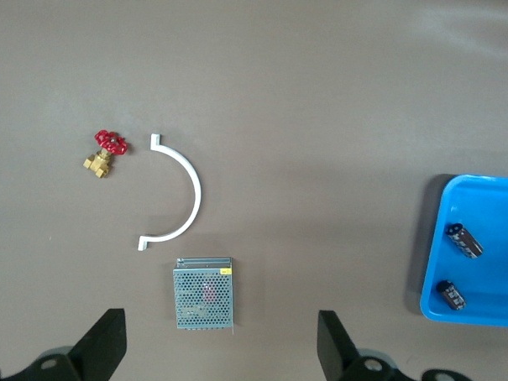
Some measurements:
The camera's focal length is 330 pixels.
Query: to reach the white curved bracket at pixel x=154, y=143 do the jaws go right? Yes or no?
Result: no
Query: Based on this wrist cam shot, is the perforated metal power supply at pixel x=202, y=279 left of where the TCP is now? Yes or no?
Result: yes
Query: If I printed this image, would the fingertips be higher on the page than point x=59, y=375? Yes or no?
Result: Yes.
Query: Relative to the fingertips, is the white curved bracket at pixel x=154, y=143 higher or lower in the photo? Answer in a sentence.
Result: The white curved bracket at pixel x=154, y=143 is higher in the photo.
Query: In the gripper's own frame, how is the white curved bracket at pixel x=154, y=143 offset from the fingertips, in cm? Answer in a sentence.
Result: In gripper coordinates, the offset from the fingertips to the white curved bracket at pixel x=154, y=143 is 13.1 centimetres left, 13.0 centimetres up and 36.9 centimetres forward.
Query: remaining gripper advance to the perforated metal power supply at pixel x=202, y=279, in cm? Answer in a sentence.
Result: The forward distance from the fingertips along the gripper's axis to the perforated metal power supply at pixel x=202, y=279 is 37.7 centimetres.
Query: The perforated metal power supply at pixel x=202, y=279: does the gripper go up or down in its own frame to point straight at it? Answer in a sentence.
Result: To aim directly at the perforated metal power supply at pixel x=202, y=279, the end effector must shift, in its own frame, down.
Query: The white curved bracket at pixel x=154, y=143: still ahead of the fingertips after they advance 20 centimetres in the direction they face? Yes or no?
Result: yes
